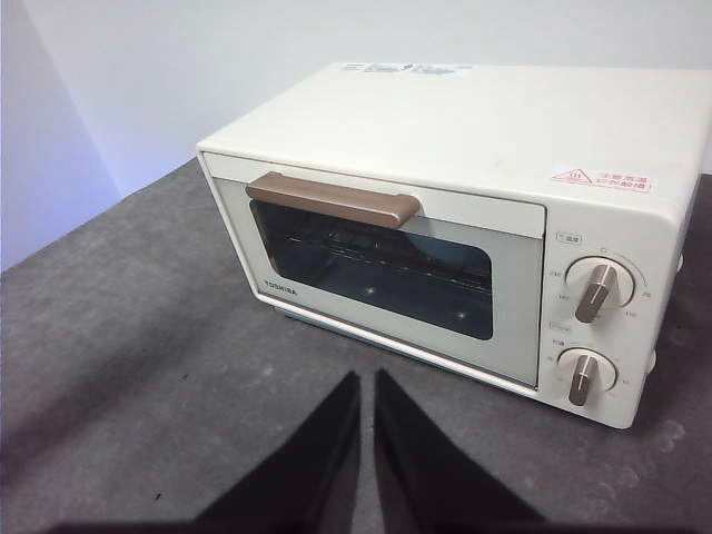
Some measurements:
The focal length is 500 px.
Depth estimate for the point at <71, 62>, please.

98.8 centimetres

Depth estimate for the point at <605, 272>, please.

27.3 centimetres

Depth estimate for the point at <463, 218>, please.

31.4 centimetres

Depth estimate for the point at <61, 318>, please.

60.7 centimetres

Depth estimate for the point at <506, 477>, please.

36.4 centimetres

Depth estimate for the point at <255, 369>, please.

48.7 centimetres

